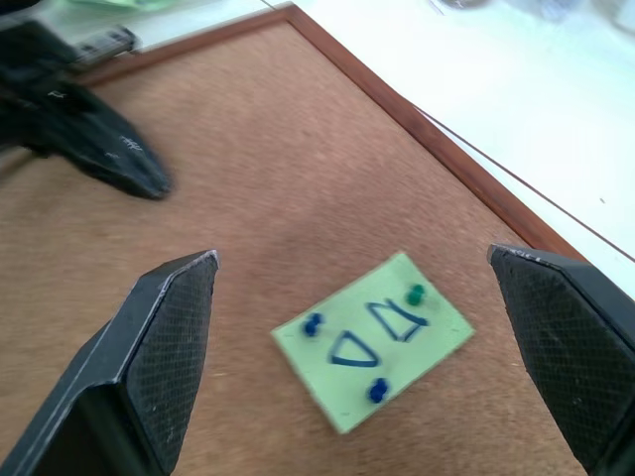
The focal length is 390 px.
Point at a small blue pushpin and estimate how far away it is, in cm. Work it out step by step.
Position in the image: (378, 391)
Edges: (371, 401), (385, 380)
Size in pixels = sqrt((385 - 371)^2 + (401 - 380)^2) = 25 px
Actual size ≈ 1.0 cm
Depth = focal length * actual size / size in pixels = 390 * 1.0 / 25 = 15.6 cm
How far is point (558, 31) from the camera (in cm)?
34.6
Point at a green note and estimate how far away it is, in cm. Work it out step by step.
Position in the image: (373, 336)
Edges: (340, 291), (408, 384)
Size in pixels = sqrt((408 - 340)^2 + (384 - 291)^2) = 115 px
Actual size ≈ 5.2 cm
Depth = focal length * actual size / size in pixels = 390 * 5.2 / 115 = 17.6 cm
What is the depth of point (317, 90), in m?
0.272
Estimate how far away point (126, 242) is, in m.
0.200
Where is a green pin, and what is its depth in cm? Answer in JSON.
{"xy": [415, 295], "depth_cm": 19.0}
